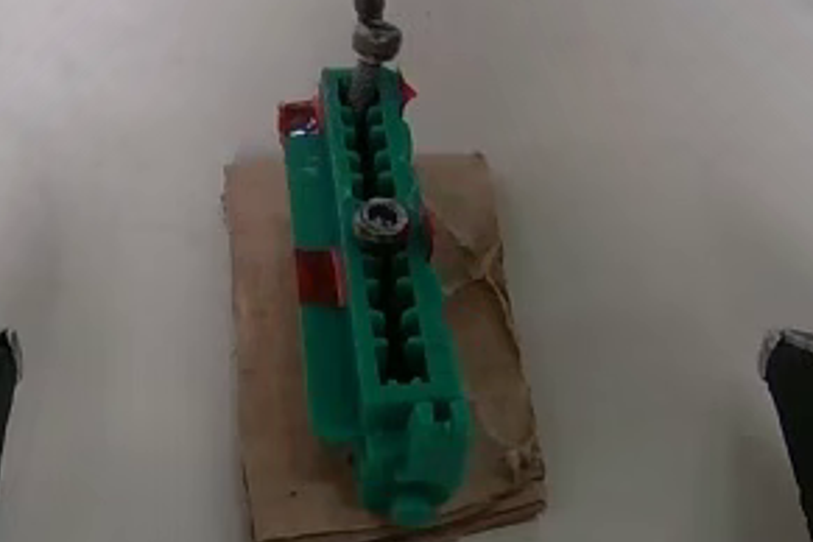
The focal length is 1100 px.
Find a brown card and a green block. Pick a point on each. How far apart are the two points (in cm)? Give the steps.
Brown card: pixel (311, 526), depth ≈ 9.8 cm
Green block: pixel (378, 350), depth ≈ 9.5 cm
Offset in the image plane ≈ 1.7 cm
Depth offset = 9.8 − 9.5 = 0.3 cm
Straight-line distance = √(offset in the image plane² + depth offset²) = √(1.7² + 0.3²) = 1.7 cm
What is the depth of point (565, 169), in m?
0.13
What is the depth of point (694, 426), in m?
0.10
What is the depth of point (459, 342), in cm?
11.0
